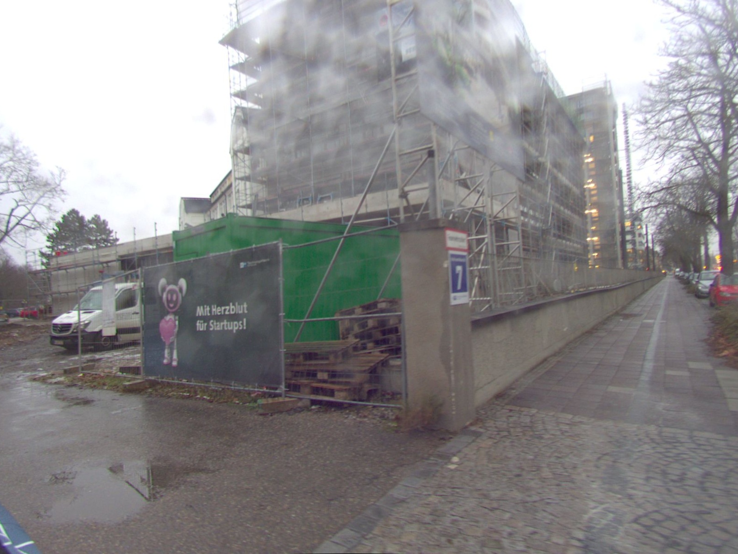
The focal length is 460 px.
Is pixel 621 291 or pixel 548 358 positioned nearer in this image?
pixel 548 358

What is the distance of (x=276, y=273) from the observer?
18.4 feet

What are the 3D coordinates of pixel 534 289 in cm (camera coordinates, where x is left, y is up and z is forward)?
(-275, -21, 778)

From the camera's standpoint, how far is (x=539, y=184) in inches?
1650

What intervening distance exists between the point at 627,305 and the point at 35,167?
31575 mm

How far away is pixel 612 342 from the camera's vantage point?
10129 millimetres

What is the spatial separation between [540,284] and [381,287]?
3535 mm

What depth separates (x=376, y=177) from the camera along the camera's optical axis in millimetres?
6392

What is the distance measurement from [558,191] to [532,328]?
5342 centimetres

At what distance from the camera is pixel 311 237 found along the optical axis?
9.06 meters

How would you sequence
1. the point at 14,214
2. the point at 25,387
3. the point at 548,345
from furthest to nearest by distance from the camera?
the point at 14,214
the point at 25,387
the point at 548,345

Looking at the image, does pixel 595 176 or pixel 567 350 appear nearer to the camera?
pixel 567 350

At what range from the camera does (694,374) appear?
681cm

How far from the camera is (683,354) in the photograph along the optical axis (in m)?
8.32

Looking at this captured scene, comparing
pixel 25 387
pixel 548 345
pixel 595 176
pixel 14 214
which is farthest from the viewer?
pixel 595 176

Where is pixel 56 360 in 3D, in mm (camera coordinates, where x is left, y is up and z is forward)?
(9951, -2574, 14309)

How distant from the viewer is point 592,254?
220 ft

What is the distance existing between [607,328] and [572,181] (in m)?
53.2

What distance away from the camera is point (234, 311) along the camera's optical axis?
6.05m

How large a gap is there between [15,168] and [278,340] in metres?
25.3

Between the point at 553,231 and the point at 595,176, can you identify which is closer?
the point at 553,231

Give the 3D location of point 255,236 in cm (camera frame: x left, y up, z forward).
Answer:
(203, 70, 816)

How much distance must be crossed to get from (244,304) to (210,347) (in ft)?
3.08
